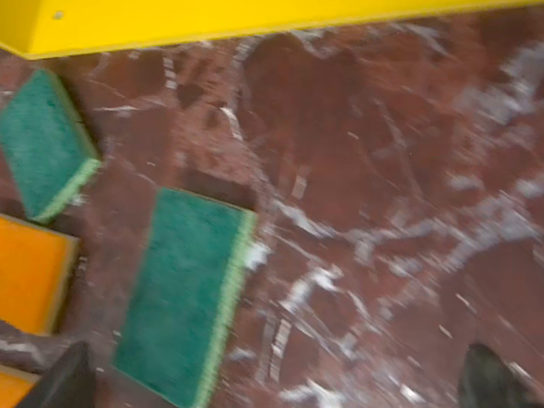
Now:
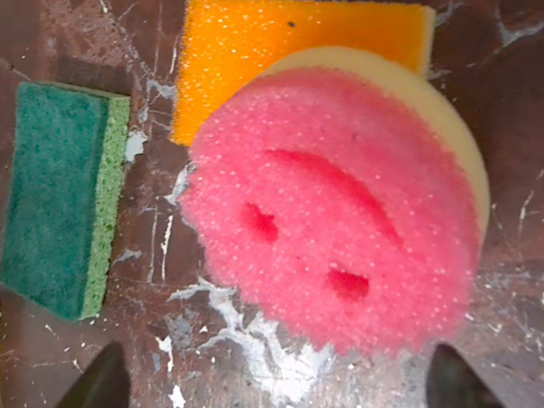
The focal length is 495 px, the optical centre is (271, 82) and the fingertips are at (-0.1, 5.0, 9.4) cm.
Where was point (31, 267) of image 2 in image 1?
[150, 355]
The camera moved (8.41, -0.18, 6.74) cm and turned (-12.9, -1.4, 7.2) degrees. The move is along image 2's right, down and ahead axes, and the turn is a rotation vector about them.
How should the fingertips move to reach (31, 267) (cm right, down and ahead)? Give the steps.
Same point in image 1: (150, 355)
Lens distortion: small
With the camera's turn undone = (150, 355) rotated by (12.9, 1.4, -7.2) degrees = (198, 234)
Shift in x = 198 - 31 = 167 px
Pixels from centre = 198 - 271 = -73 px
Depth = (focal length · move right - pixels from centre · move ahead) / shift = (495 · 8.41 - (-73) · 6.74) / 167 = (4162.95 - (-492.02)) / 167 = 4654.97 / 167 = 27.9 cm
Right of the camera ≈ -13.4 cm
Down from the camera ≈ 9.7 cm
From the fingertips = (right, down, depth) - fingertips = (-13.4, 9.7, 27.9) - (-0.1, 5.0, 9.4) = (-13.3, 4.7, 18.5) cm
Between the fingers? no
